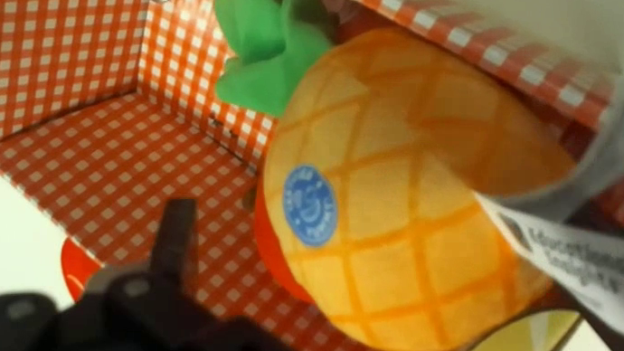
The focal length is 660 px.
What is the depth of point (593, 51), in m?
0.248
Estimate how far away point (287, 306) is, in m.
0.289
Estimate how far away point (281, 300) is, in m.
0.291
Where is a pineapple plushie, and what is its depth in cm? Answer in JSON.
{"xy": [413, 197], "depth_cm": 15.8}
